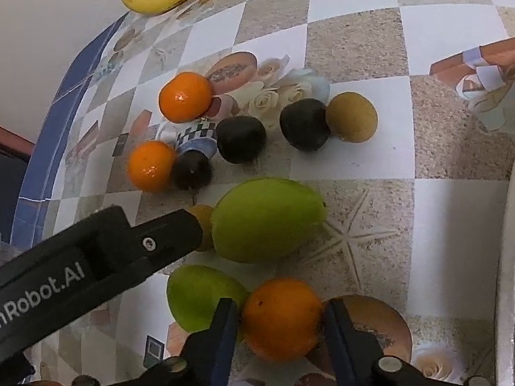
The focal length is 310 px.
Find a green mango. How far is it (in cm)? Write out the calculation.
Pixel: (264, 220)
Endpoints: (212, 225), (326, 212)
Size in the image = sqrt((326 - 212)^2 + (225 - 212)^2) = 115 px
Real size: about 5.2 cm
Distance from the camera = focal length * real size / size in the image = 310 * 5.2 / 115 = 14.0 cm
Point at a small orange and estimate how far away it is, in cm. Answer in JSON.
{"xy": [185, 96], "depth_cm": 18.9}
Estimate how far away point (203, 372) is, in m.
0.075
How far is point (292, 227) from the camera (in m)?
0.130
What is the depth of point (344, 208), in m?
0.146
